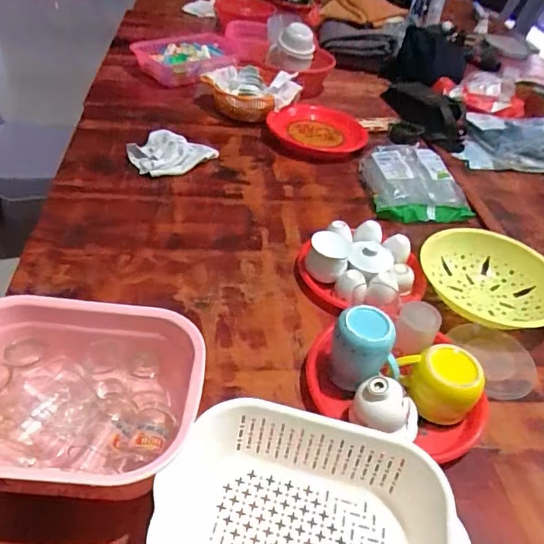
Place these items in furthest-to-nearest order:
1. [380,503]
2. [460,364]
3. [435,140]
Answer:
[435,140] > [460,364] > [380,503]

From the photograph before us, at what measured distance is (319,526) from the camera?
0.577 metres

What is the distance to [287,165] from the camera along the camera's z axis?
122.2 centimetres

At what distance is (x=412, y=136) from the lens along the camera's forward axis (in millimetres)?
1271

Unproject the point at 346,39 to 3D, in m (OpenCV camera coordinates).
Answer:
(0.261, -0.816, 1.762)

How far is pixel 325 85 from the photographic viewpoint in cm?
153.7

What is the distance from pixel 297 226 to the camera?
3.342 ft

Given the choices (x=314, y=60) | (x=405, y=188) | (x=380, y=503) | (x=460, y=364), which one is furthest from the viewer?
(x=314, y=60)

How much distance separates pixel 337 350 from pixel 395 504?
0.200m

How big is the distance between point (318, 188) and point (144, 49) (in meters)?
0.773

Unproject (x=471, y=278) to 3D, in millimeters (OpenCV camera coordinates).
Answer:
(381, 13, 950)

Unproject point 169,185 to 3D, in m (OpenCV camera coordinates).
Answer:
(-0.223, -0.188, 1.102)

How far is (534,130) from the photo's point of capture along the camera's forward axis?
4.368ft

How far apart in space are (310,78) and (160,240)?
2.579ft

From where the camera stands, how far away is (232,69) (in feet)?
4.635

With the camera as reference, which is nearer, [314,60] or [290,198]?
[290,198]

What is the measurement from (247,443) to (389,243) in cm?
47.7

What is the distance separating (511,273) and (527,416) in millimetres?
312

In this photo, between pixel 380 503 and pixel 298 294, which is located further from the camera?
pixel 298 294

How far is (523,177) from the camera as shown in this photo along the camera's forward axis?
1.251 m

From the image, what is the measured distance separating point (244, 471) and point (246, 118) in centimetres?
98.2

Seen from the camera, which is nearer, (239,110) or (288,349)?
(288,349)

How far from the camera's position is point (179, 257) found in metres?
0.905
